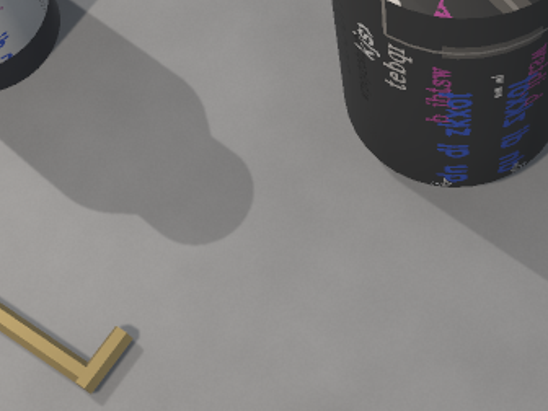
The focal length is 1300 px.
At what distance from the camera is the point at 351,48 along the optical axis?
339 millimetres

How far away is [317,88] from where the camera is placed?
1.341ft

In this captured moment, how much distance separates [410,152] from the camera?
36.9cm

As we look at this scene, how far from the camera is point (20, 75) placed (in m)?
0.42

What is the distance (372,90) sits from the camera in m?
0.35

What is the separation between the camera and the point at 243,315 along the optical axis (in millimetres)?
384

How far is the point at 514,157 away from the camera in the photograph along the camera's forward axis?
0.37m

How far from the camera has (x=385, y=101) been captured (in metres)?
0.35
